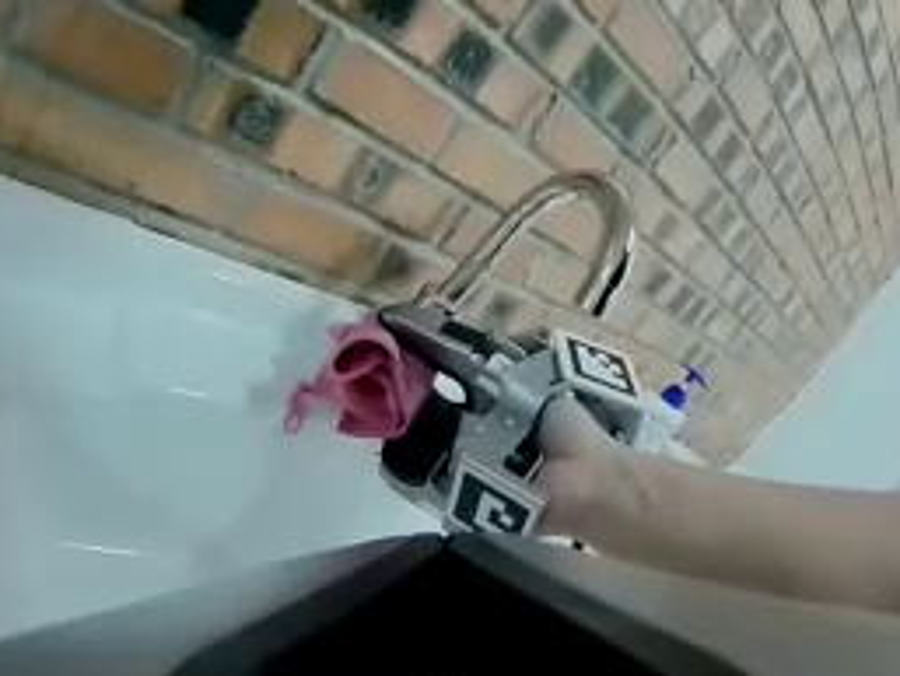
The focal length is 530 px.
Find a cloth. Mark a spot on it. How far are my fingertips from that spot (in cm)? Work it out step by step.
Where the fingertips would meet: at (456, 505), depth ≈ 11.0 cm
Cloth: at (348, 383), depth ≈ 35.3 cm
Ahead = object depth - fingertip depth = 35.3 - 11.0 = 24.3 cm
Right of the fingertips ≈ -5.7 cm
Down from the fingertips ≈ 2.9 cm
Total distance = √(ahead² + right² + down²) = √(24.3² + (-5.7)² + 2.9²) = 25.1 cm
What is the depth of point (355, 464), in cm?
40.3
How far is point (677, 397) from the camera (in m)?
0.63
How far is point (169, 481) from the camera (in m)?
0.30
